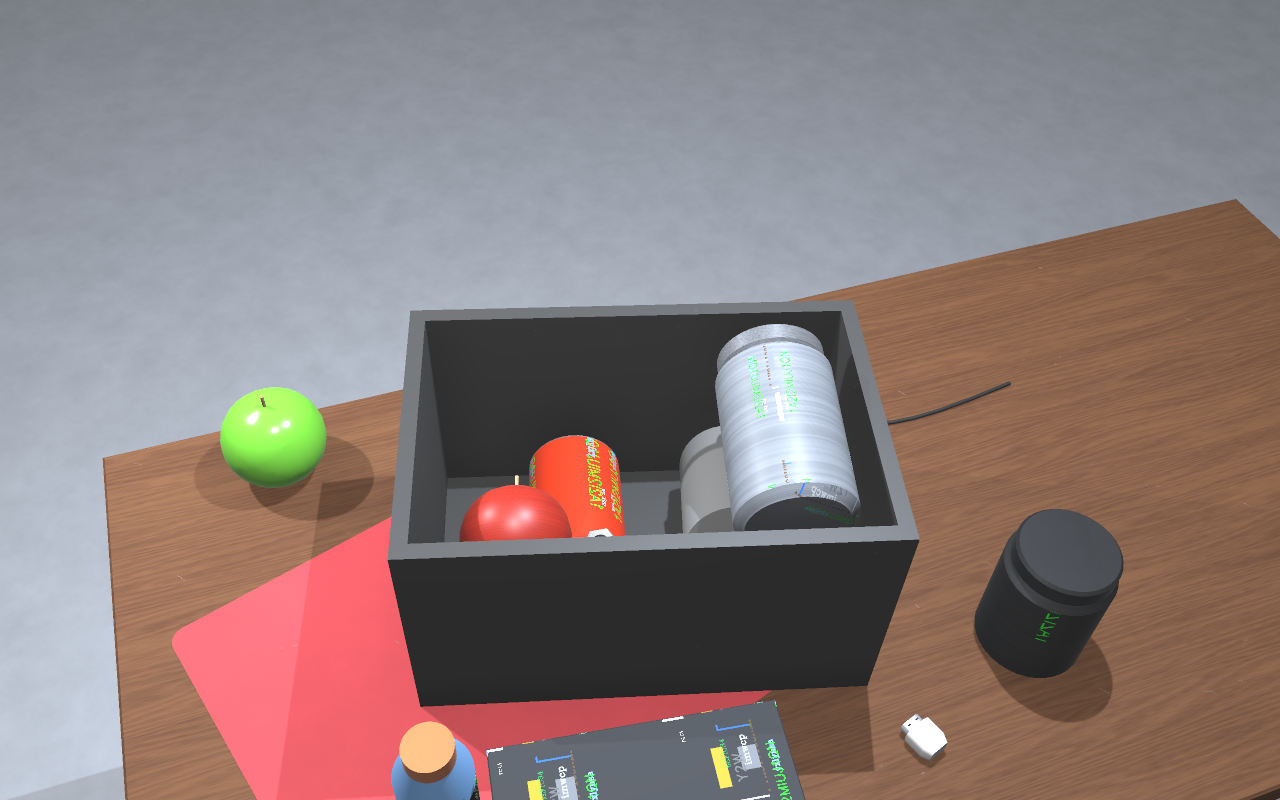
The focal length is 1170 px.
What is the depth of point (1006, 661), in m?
0.79
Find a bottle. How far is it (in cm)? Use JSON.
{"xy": [433, 766], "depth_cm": 63.2}
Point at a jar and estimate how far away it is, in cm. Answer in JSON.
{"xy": [1048, 592], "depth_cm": 73.1}
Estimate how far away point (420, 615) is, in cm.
68.9
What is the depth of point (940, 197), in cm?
226.7
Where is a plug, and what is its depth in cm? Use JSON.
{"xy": [924, 737], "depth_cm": 75.4}
